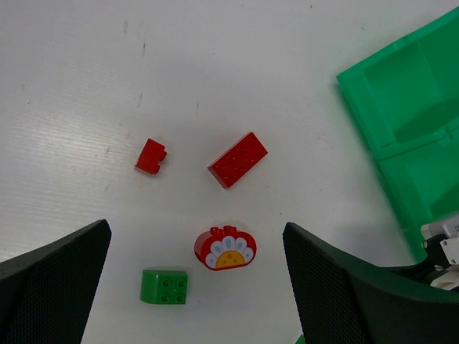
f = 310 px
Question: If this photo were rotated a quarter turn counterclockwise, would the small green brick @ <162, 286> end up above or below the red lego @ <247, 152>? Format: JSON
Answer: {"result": "below"}

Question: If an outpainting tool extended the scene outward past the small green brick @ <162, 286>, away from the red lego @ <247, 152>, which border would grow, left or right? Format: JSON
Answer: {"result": "left"}

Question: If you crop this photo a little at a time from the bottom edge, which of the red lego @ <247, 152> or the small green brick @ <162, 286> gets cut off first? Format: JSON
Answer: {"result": "the small green brick"}

